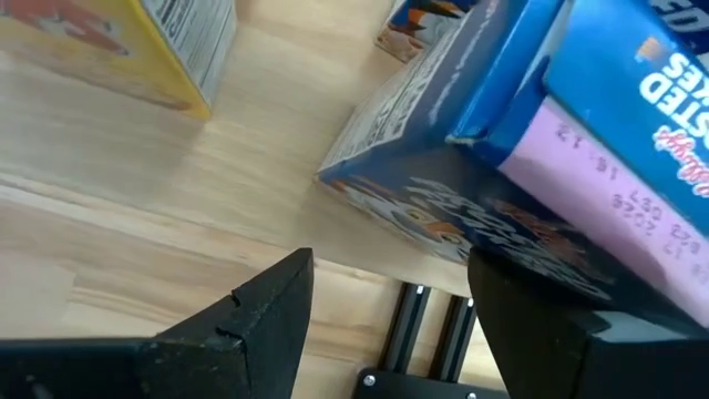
The surface at (401, 23) or the surface at (420, 379): which one is farther away from the camera? Answer in a sentence.
=> Checking the surface at (401, 23) against the surface at (420, 379), the farther from the camera turns out to be the surface at (420, 379).
In the actual world, the surface at (89, 366) is how far from the surface at (448, 356)? Answer in a sentence.
=> Between the surface at (89, 366) and the surface at (448, 356), the distance is 34.7 centimeters.
Give me the depth of the surface at (448, 356). Answer in a sentence.
=> The camera is separated from the surface at (448, 356) by 33.8 centimeters.
Estimate the camera's range to the surface at (111, 165). Answer in a sentence.
=> Relative to the camera, the surface at (111, 165) sits at a depth of 14.5 centimeters.
Kindly provide the distance between the surface at (420, 379) and the surface at (369, 89). Answer in a sentence.
=> Measured point to point, the surface at (420, 379) and the surface at (369, 89) are 26.8 centimeters apart.
